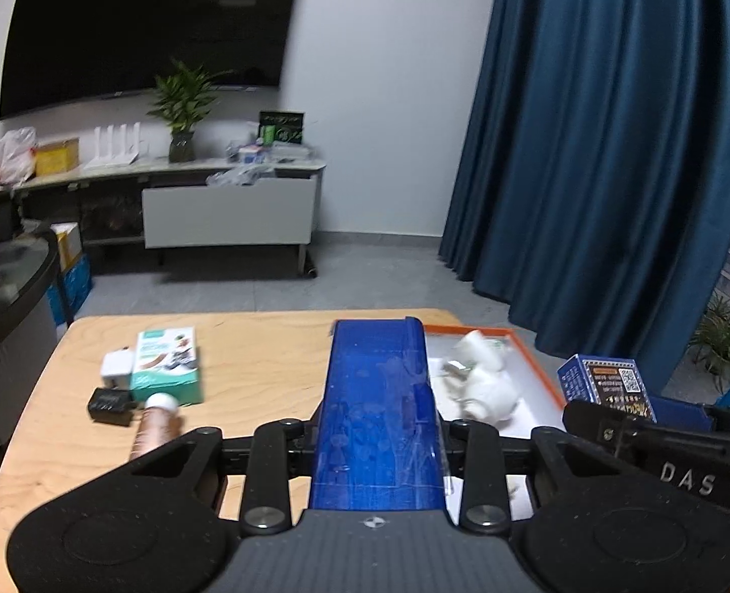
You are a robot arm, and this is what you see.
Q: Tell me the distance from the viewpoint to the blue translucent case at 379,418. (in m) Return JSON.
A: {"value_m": 0.094}
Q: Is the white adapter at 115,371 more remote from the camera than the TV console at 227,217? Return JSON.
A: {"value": false}
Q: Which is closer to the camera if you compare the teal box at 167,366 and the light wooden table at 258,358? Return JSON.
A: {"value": "teal box"}
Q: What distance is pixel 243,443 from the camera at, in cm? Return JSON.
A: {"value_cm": 9.3}
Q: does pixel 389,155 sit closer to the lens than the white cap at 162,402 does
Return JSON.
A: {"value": false}
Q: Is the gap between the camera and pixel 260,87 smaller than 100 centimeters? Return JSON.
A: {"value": false}
